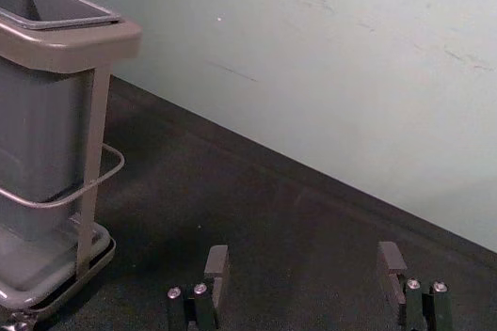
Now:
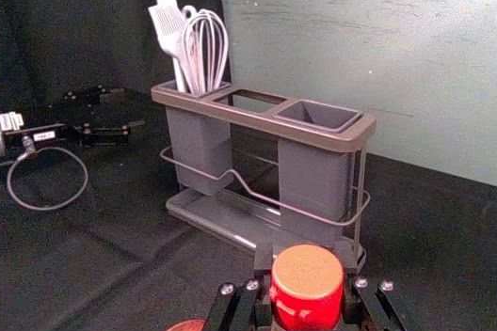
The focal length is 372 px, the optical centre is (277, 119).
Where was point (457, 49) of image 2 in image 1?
[315, 16]
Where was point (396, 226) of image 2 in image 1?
[182, 208]
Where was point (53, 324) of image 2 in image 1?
out of view
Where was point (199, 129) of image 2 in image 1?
out of view
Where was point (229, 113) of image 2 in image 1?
out of view
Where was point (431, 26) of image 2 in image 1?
out of view
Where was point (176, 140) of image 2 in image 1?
out of view
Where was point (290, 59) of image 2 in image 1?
out of view
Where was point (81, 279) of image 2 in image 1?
out of view
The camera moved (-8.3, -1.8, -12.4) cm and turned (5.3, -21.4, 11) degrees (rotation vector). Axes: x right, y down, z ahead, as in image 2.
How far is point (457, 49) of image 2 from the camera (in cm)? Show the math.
Match in image 1: (315, 16)
Lens distortion: small
With the camera's turn undone = (315, 16) rotated by (-5.3, 21.4, -11) degrees = (445, 24)
Parallax in y = 24 - 49 = -25 px
Pixels from centre = 24 - 119 = -95 px
Depth = (focal length · move down - pixels from centre · move ahead) / parallax = (372 · (-1.8) - (-95) · (-12.4)) / (-25) = (-669.6 - 1178) / (-25) = -1847.6 / (-25) = 73.9 cm
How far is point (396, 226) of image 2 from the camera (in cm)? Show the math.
Match in image 1: (182, 208)
Lens distortion: small
With the camera's turn undone = (182, 208) rotated by (-5.3, 21.4, -11) degrees = (344, 247)
Parallax in x = 344 - 396 = -52 px
Pixels from centre = 344 - 277 = 67 px
Depth = (focal length · move right - pixels from centre · move ahead) / parallax = (372 · (-8.3) - 67 · (-12.4)) / (-52) = (-3087.6 - (-830.8)) / (-52) = -2256.8 / (-52) = 43.4 cm
